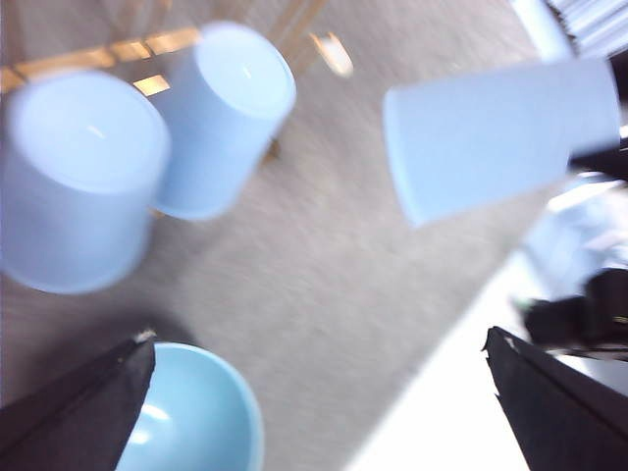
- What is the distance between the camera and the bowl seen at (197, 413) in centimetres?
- 29.1 cm.
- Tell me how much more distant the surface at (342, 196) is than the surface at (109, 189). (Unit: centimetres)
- 27.3 cm.
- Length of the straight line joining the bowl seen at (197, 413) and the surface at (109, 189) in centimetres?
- 17.8 cm.
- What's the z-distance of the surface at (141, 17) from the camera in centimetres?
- 37.9 cm.
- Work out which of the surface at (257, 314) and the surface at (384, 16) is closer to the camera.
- The surface at (257, 314).
